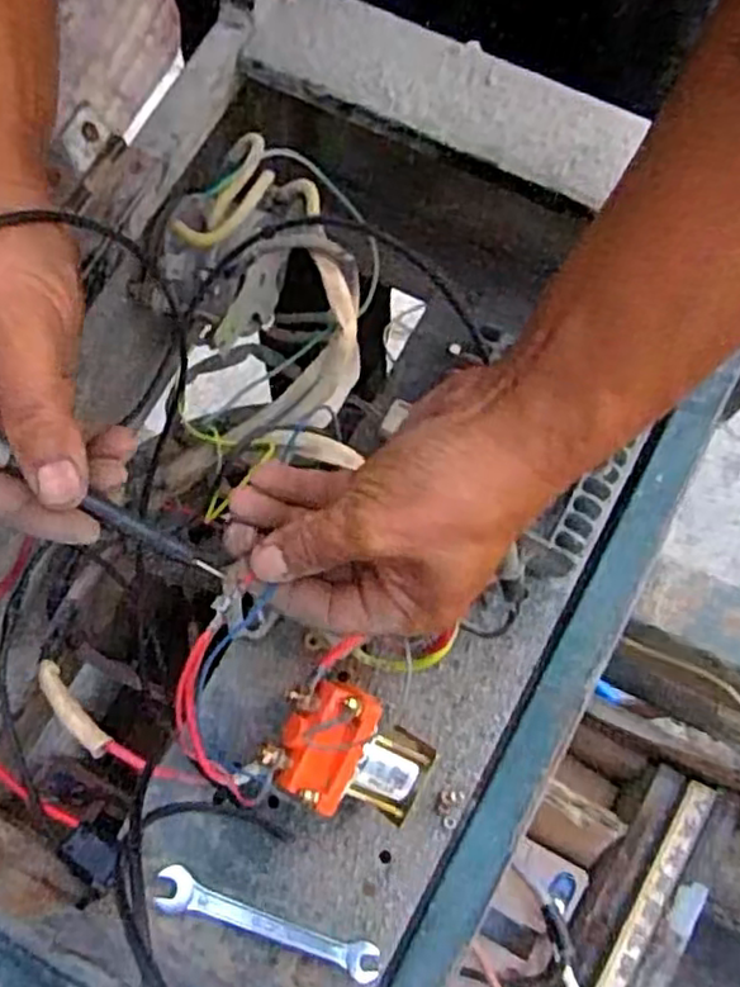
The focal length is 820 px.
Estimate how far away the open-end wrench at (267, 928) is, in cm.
42.4
